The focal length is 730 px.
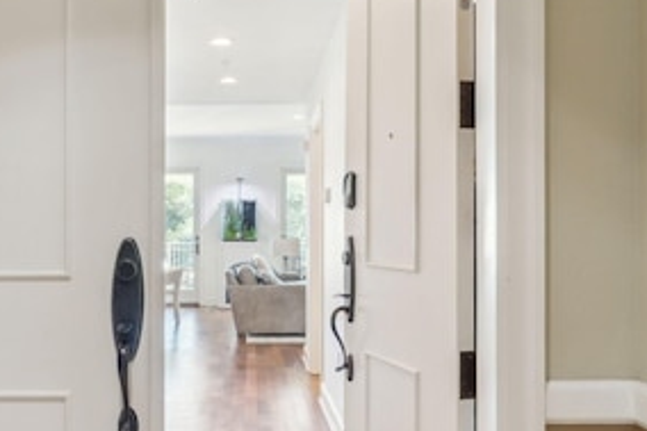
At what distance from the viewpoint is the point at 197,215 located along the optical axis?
12864 mm

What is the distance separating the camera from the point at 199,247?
12.9m

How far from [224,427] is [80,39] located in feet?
11.8

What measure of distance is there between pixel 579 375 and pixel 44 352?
114 centimetres

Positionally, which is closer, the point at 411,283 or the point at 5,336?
the point at 5,336

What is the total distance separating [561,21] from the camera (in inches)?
61.5

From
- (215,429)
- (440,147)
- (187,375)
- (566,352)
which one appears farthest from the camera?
(187,375)

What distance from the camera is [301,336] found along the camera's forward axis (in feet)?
29.2

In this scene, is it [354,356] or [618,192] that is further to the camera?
[354,356]

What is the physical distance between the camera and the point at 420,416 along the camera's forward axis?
1.92 meters

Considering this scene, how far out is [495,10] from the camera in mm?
1558

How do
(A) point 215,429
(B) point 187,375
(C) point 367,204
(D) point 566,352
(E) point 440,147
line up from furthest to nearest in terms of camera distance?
(B) point 187,375
(A) point 215,429
(C) point 367,204
(E) point 440,147
(D) point 566,352

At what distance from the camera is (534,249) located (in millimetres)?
1525

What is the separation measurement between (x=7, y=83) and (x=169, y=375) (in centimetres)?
538

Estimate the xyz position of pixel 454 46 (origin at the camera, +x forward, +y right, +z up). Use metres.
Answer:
(1.78, 0.31, 0.40)

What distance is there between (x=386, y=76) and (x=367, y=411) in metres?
1.03

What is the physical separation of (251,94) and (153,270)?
699cm

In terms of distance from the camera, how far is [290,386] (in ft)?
19.9

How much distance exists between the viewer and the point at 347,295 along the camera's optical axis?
2348mm

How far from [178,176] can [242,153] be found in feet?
3.94

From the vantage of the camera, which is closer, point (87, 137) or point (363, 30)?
point (87, 137)

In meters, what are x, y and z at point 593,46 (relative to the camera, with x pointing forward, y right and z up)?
(1.57, 0.56, 0.35)

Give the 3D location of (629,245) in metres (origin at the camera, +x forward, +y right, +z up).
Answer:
(1.56, 0.63, -0.06)
